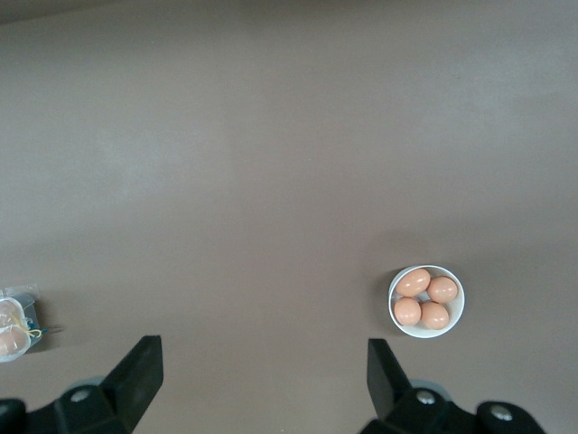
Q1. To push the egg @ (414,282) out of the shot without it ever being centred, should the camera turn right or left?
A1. left

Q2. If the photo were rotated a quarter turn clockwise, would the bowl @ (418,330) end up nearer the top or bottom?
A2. bottom

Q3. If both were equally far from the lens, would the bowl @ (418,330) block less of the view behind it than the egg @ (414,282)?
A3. no

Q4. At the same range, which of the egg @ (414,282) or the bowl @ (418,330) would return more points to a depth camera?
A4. the bowl

